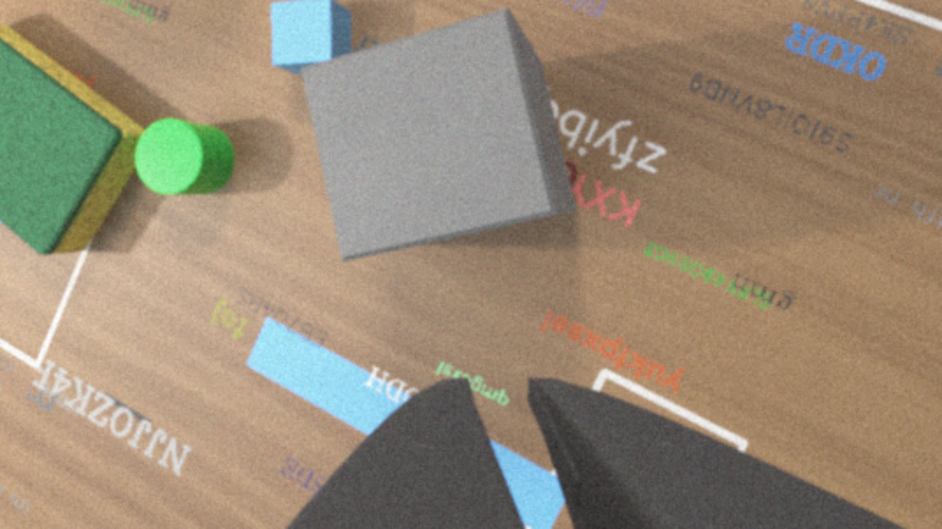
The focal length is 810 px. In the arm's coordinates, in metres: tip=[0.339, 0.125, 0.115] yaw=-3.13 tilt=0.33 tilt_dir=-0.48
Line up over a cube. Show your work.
Cube: at (310, 32)
Where the gripper would land: (567, 288)
Offset right in the picture: about -0.096 m
Offset up in the picture: about 0.099 m
Picture right, in the arm's axes = (cos(yaw), sin(yaw)) = (cos(-3.13), sin(-3.13)) = (-1.000, -0.012)
Picture up, in the arm's axes = (-sin(yaw), cos(yaw)) = (0.012, -1.000)
Move = offset right * picture right + offset up * picture up = -0.096 * (-1.000, -0.012) + 0.099 * (0.012, -1.000) = (0.097, -0.098) m
Goal = tip + move = (0.339, 0.125) + (0.097, -0.098) = (0.436, 0.027) m
Distance to move = sqrt(0.097^2 + (-0.098)^2) = 0.138 m
Lined up already (within 0.02 m)? 0.138 >= 0.02, so no
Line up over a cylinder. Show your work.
Cylinder: at (183, 159)
Where the gripper would land: (567, 288)
Offset right in the picture: about -0.147 m
Offset up in the picture: about 0.051 m
Picture right, in the arm's axes = (cos(yaw), sin(yaw)) = (cos(-3.13), sin(-3.13)) = (-1.000, -0.012)
Picture up, in the arm's axes = (-sin(yaw), cos(yaw)) = (0.012, -1.000)
Move = offset right * picture right + offset up * picture up = -0.147 * (-1.000, -0.012) + 0.051 * (0.012, -1.000) = (0.148, -0.049) m
Goal = tip + move = (0.339, 0.125) + (0.148, -0.049) = (0.487, 0.076) m
Distance to move = sqrt(0.148^2 + (-0.049)^2) = 0.156 m
Lined up already (within 0.02 m)? 0.156 >= 0.02, so no
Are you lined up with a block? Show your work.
Block: at (436, 137)
Where the gripper would land: (567, 288)
Offset right in the picture: about -0.029 m
Offset up in the picture: about 0.051 m
Picture right, in the arm's axes = (cos(yaw), sin(yaw)) = (cos(-3.13), sin(-3.13)) = (-1.000, -0.012)
Picture up, in the arm's axes = (-sin(yaw), cos(yaw)) = (0.012, -1.000)
Move = offset right * picture right + offset up * picture up = -0.029 * (-1.000, -0.012) + 0.051 * (0.012, -1.000) = (0.030, -0.051) m
Goal = tip + move = (0.339, 0.125) + (0.030, -0.051) = (0.369, 0.074) m
Distance to move = sqrt(0.030^2 + (-0.051)^2) = 0.059 m
Lined up (within 0.02 m)? 0.059 >= 0.02, so no
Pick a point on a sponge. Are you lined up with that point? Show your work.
Sponge: at (21, 136)
Where the gripper would land: (567, 288)
Offset right in the picture: about -0.224 m
Offset up in the picture: about 0.062 m
Picture right, in the arm's axes = (cos(yaw), sin(yaw)) = (cos(-3.13), sin(-3.13)) = (-1.000, -0.012)
Picture up, in the arm's axes = (-sin(yaw), cos(yaw)) = (0.012, -1.000)
Move = offset right * picture right + offset up * picture up = -0.224 * (-1.000, -0.012) + 0.062 * (0.012, -1.000) = (0.225, -0.059) m
Goal = tip + move = (0.339, 0.125) + (0.225, -0.059) = (0.564, 0.066) m
Distance to move = sqrt(0.225^2 + (-0.059)^2) = 0.233 m
Lined up (within 0.02 m)? 0.233 >= 0.02, so no
